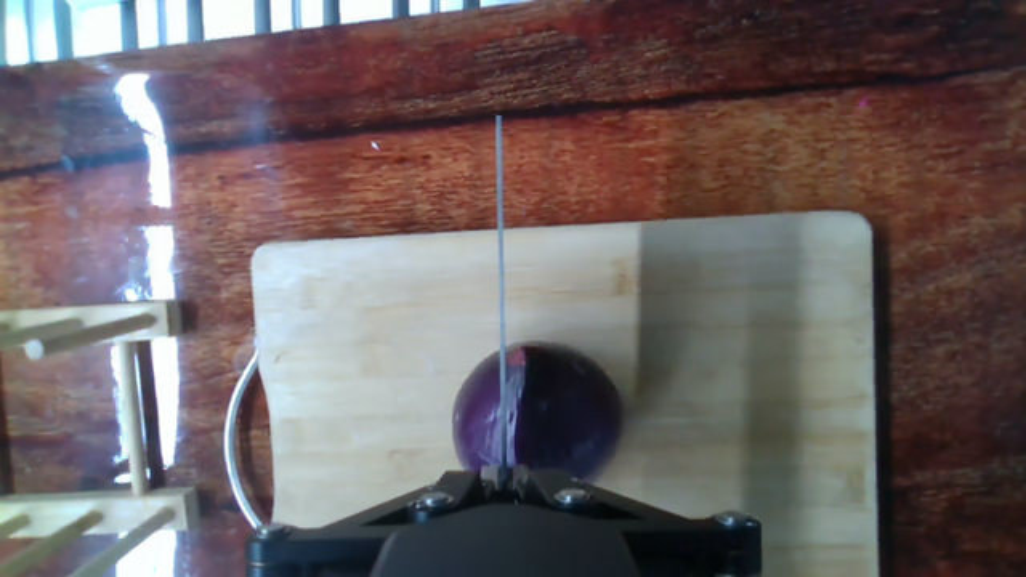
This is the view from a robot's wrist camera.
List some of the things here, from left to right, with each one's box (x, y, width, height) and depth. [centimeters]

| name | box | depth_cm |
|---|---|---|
| wooden rack | [0, 301, 199, 276] | 41.9 |
| wooden cutting board | [253, 213, 626, 364] | 38.8 |

